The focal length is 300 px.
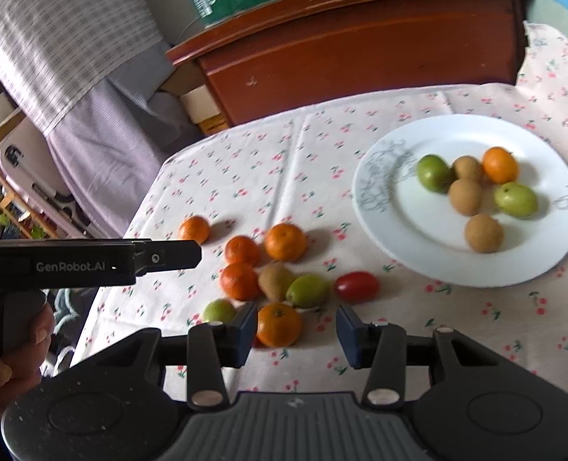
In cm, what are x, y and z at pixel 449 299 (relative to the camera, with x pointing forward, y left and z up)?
(17.0, -10.8, -4.5)

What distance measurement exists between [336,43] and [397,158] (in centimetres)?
17.6

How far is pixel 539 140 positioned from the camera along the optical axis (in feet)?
0.65

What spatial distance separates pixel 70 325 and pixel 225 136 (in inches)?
26.25

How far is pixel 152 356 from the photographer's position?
7.0cm

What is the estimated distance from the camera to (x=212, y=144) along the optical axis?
1.468 ft

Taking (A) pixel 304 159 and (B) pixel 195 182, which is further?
(B) pixel 195 182

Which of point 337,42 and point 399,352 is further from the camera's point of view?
point 337,42

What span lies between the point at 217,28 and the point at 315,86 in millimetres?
153

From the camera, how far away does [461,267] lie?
17.0cm

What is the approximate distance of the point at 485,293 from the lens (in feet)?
0.53

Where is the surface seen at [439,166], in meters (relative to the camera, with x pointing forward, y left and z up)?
(0.209, -0.122, 0.051)

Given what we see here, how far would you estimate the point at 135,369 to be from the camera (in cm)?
6.2

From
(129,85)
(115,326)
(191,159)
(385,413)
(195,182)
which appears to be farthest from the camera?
(129,85)

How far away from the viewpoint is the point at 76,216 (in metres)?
0.74

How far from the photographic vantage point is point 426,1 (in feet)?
0.78

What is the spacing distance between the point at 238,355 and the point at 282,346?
0.10 metres

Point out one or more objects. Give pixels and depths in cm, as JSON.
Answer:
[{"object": "white plate", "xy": [540, 251], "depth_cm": 14.8}, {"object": "red tomato", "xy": [357, 286], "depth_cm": 19.0}, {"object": "cherry-print tablecloth", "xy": [480, 332], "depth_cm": 14.7}]
